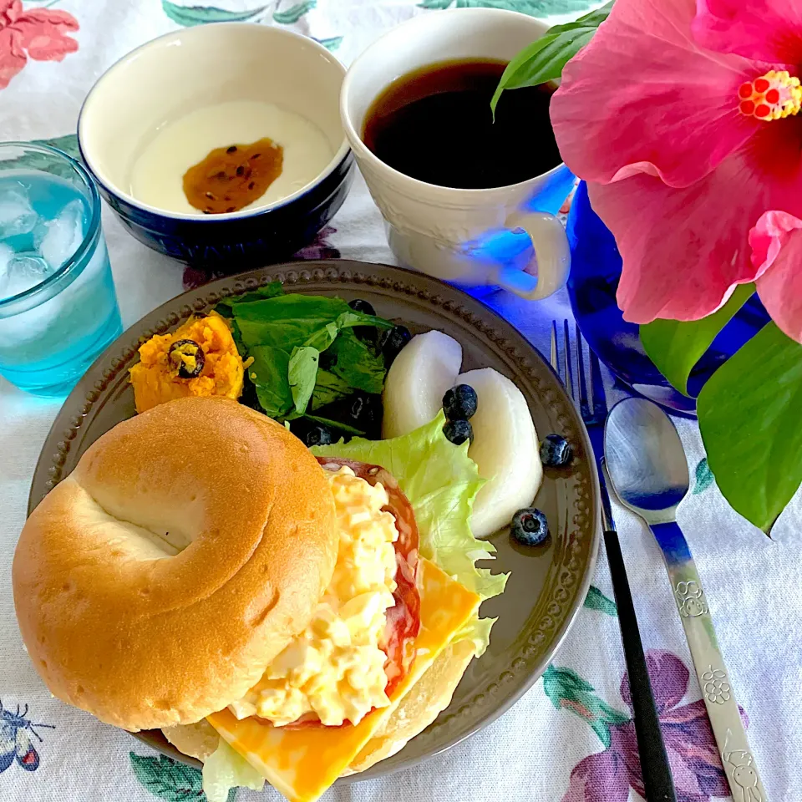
[INFO] the white coffee mug long side (centimeters): 11
[INFO] gripper opening for the bowl on table seen at (218, 115) (centimeters): 12
[INFO] the gray ceramic plate seen at (484, 343) to the white coffee mug seen at (455, 211) straight line (centimeters): 6
